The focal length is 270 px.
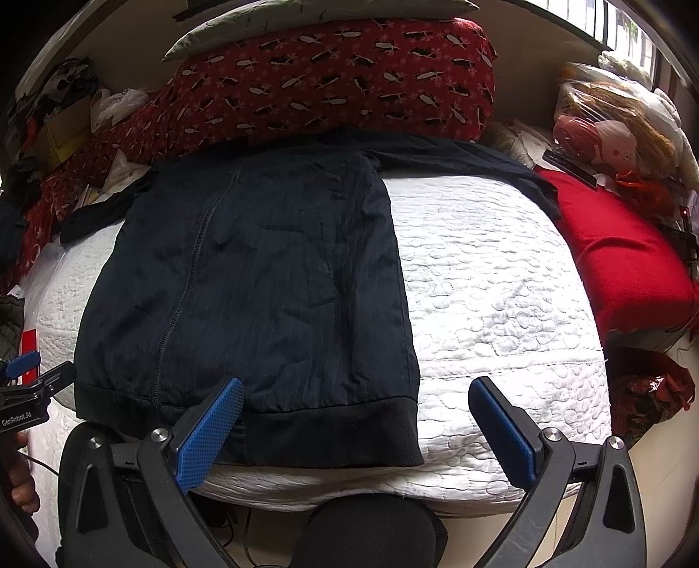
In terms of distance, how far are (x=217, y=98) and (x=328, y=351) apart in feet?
2.43

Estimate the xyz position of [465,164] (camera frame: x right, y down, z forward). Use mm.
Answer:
(251, -283, 501)

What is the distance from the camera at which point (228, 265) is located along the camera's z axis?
11.03 inches

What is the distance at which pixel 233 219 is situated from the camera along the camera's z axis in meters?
0.32

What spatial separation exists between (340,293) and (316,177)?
0.619 ft

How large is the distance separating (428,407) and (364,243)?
0.18 meters

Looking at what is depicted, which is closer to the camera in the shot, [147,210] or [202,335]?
[202,335]

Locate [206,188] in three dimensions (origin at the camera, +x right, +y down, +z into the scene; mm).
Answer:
(-229, -171, 365)

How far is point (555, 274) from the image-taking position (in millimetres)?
358

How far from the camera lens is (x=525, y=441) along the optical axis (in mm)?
63

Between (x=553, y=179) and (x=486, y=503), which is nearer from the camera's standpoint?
(x=486, y=503)

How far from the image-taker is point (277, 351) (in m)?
0.23

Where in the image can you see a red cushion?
[621, 262]

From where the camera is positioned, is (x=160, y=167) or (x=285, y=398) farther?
(x=160, y=167)

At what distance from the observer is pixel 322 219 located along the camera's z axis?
30.8 centimetres

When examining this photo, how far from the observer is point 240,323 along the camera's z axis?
0.24m

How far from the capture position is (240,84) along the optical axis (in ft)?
1.66

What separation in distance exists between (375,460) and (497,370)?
0.588 ft
